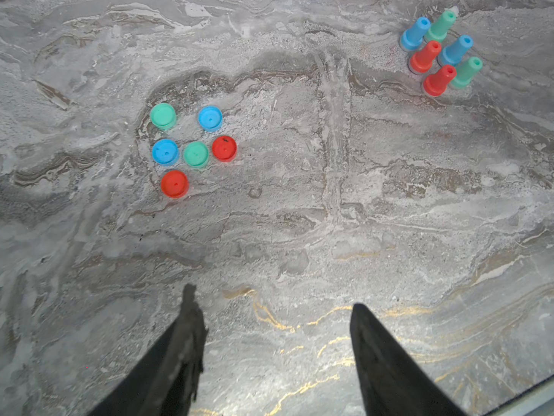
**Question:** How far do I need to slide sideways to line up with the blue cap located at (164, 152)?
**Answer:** It comes to 4.6 inches left.

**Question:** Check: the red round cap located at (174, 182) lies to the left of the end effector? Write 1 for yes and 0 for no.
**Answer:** 1

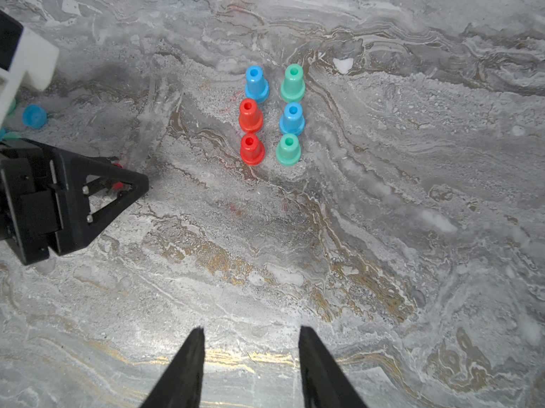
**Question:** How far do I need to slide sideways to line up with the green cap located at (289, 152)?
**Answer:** It comes to 1.2 inches right.

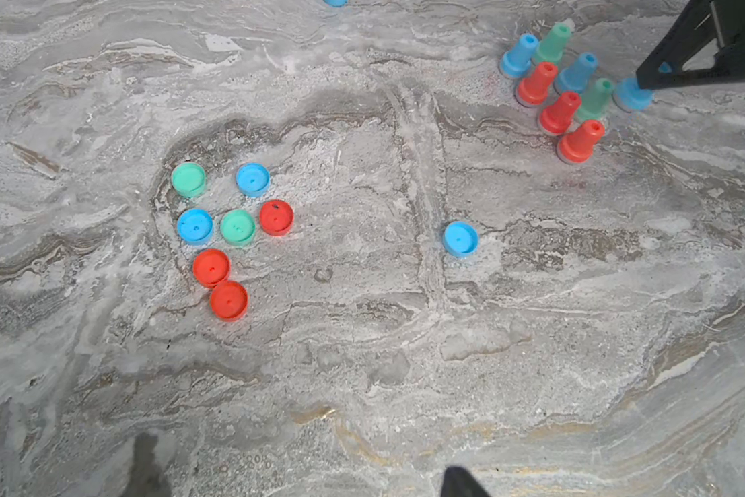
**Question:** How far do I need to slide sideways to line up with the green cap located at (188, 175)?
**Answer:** It comes to 3.6 inches left.

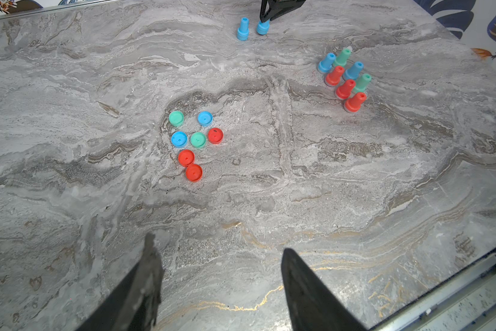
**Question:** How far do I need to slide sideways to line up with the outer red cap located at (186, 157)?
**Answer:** It comes to 2.2 inches left.

